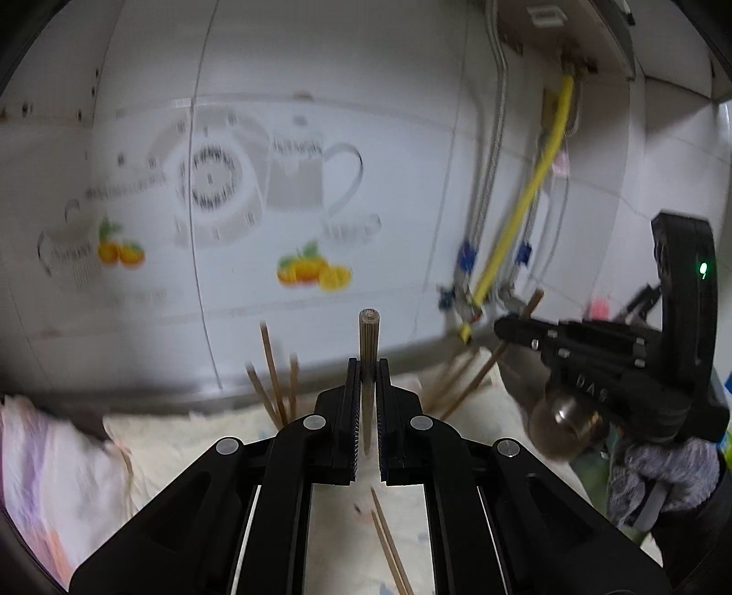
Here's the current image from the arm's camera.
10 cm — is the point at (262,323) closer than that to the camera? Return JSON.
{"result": false}
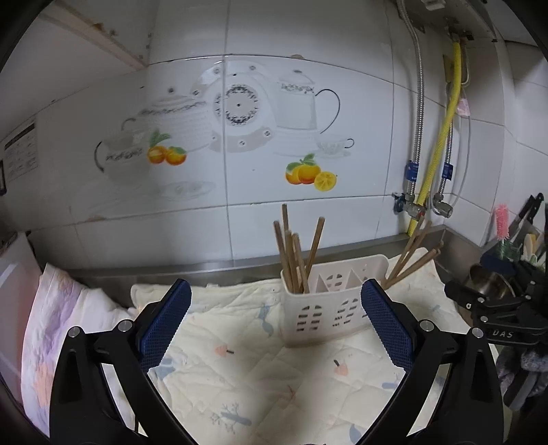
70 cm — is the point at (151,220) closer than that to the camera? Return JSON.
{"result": true}
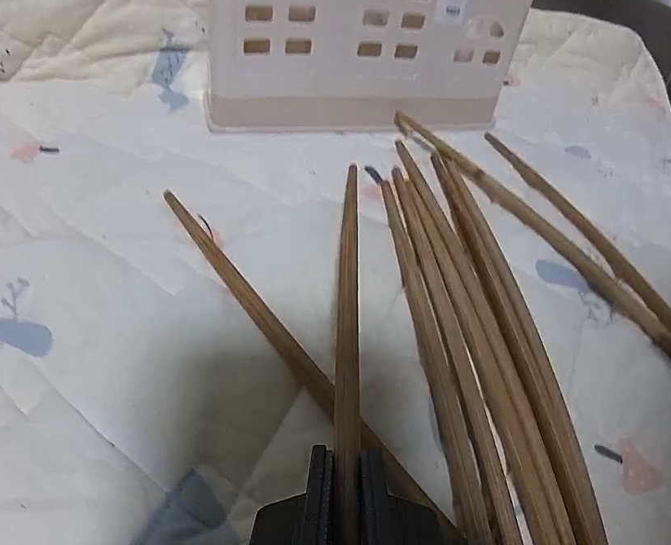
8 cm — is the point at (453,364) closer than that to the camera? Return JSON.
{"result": false}
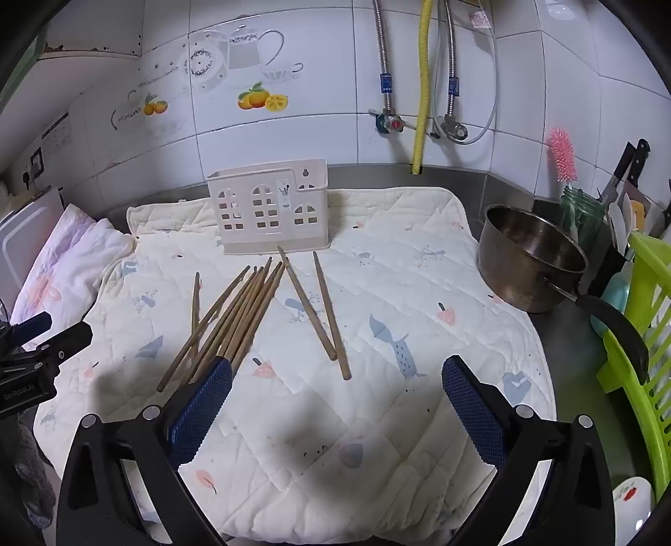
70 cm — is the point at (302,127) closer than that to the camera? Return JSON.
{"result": true}
